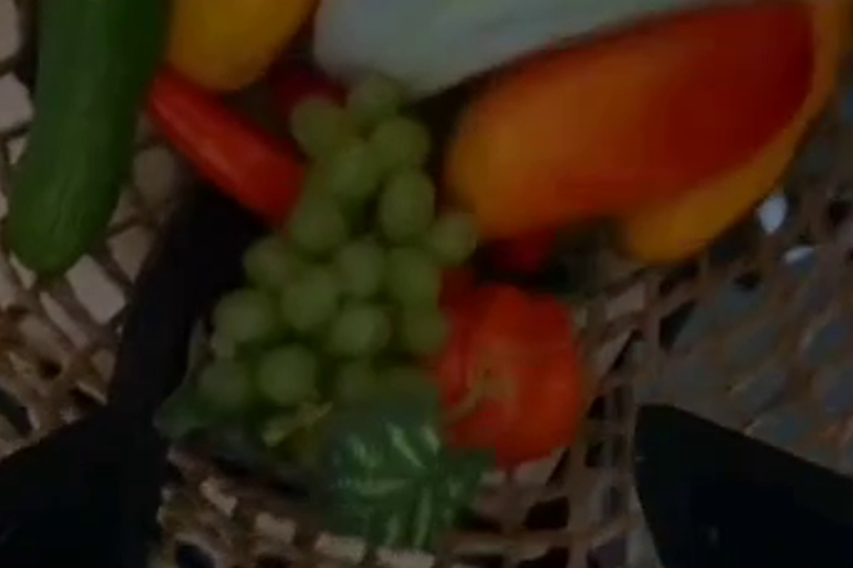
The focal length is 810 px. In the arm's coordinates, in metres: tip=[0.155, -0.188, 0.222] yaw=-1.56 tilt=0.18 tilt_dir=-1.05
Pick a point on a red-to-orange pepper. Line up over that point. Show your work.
Red-to-orange pepper: at (244, 159)
Where the gripper would land: (271, 228)
Offset right in the image: about -0.009 m
Offset up in the image: about 0.023 m
Image right, in the arm's axes = (cos(yaw), sin(yaw)) = (cos(-1.56), sin(-1.56)) = (0.011, -1.000)
Image up, in the arm's axes = (-sin(yaw), cos(yaw)) = (1.000, 0.011)
Move = offset right * image right + offset up * image up = -0.009 * (0.011, -1.000) + 0.023 * (1.000, 0.011) = (0.023, 0.009) m
New position = tip + move = (0.155, -0.188) + (0.023, 0.009) = (0.178, -0.179) m
Length of the move = sqrt(0.023^2 + 0.009^2) = 0.025 m
Lined up before the move (within 0.02 m)? 0.025 >= 0.02, so no
